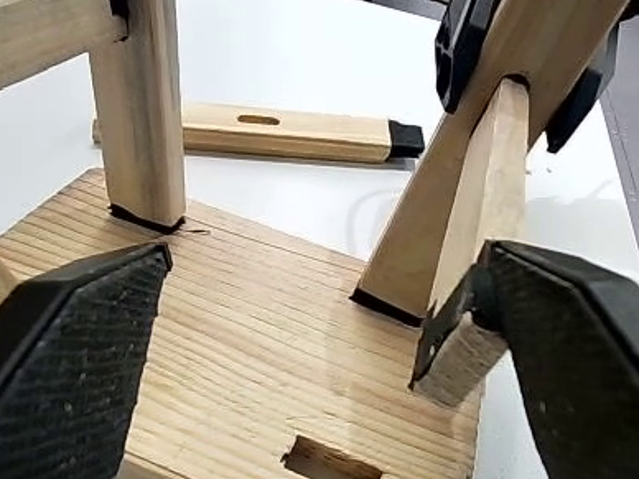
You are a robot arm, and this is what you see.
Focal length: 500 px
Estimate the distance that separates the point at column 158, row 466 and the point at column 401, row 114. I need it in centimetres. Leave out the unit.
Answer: 36.5
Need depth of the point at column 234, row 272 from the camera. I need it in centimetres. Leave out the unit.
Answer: 24.5
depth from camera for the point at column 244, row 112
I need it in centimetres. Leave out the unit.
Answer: 36.7
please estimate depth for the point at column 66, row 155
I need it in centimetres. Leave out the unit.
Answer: 32.0
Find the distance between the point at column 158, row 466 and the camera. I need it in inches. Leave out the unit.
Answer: 6.9
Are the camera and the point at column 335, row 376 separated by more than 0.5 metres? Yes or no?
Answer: No.
